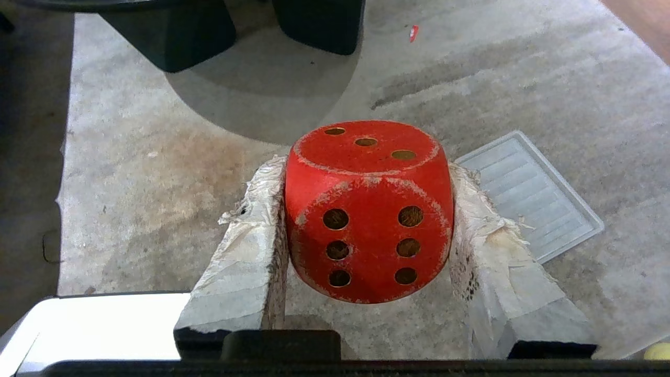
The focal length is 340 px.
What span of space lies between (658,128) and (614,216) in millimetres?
268

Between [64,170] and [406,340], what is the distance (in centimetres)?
94.7

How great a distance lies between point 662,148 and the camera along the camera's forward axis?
736mm

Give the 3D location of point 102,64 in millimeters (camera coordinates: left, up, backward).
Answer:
(719, 397, -1032)

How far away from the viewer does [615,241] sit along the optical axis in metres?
0.66

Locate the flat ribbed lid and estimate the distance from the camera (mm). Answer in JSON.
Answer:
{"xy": [529, 194], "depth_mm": 721}

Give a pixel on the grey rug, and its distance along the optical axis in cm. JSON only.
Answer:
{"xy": [157, 157], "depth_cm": 86.3}

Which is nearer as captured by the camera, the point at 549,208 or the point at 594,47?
the point at 549,208

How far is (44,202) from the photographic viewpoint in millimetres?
841

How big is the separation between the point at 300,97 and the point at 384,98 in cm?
22.4

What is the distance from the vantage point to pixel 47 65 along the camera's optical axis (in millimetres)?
1055

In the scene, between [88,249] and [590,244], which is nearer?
[590,244]

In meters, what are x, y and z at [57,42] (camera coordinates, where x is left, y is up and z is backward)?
(0.914, 0.496, -1.098)

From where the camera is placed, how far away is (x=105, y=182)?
33.42 inches

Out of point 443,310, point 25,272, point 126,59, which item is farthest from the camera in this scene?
point 126,59

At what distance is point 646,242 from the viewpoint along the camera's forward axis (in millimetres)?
658

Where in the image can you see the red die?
(369, 210)

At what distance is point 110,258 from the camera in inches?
29.93

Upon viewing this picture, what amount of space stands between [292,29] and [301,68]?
12.1cm

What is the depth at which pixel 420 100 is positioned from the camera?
33.65 inches
